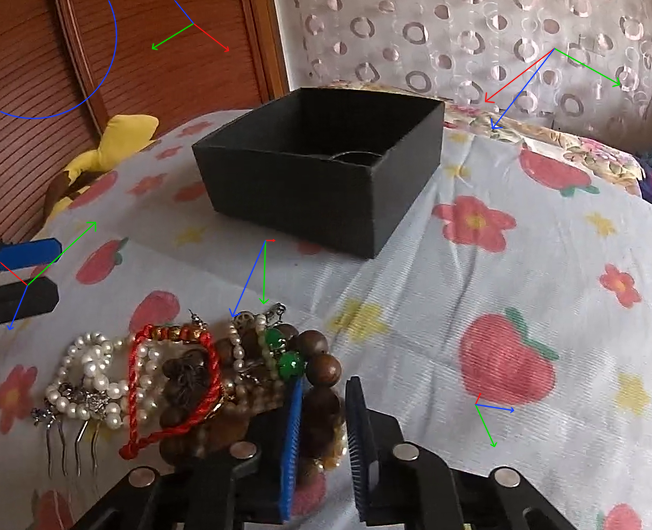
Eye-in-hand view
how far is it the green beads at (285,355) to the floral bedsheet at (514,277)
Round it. Roughly 13 cm in a straight line.
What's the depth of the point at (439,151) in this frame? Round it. Looks like 23 cm.
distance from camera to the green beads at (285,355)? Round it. Around 13 cm.
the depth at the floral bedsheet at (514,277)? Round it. 16 cm, roughly.
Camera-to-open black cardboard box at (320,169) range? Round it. I'd estimate 15 cm.
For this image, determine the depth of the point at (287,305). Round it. Around 16 cm.
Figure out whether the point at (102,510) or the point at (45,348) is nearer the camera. The nearer one is the point at (102,510).
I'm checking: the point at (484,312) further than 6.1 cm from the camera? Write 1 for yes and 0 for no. 1
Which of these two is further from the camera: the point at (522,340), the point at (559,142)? Looks like the point at (559,142).
